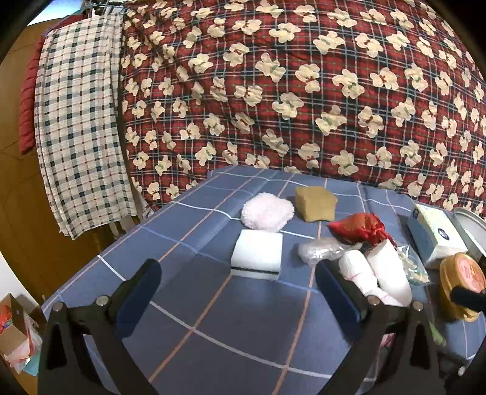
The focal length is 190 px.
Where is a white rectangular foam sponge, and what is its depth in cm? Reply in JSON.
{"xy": [257, 254], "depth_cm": 20.0}
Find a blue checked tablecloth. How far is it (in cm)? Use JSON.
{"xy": [182, 231], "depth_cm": 27.3}
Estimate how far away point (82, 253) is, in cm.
65.3
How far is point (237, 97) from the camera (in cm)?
42.6
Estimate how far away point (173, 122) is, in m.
0.573
